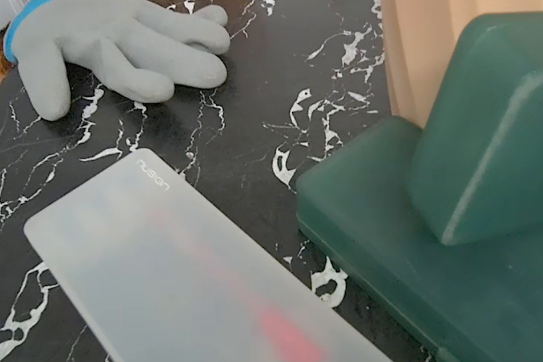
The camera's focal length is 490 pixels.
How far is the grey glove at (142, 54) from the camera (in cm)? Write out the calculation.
Real size ≈ 14.9 cm
Endpoints: (7, 56), (223, 53)
Size in pixels = √((223 − 7)² + (56 − 53)²) = 216 px
Distance = focal length × real size / size in pixels = 490 × 14.9 / 216 = 33.8 cm
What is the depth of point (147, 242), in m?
0.204
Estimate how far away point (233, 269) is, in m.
0.194
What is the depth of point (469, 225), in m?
0.166
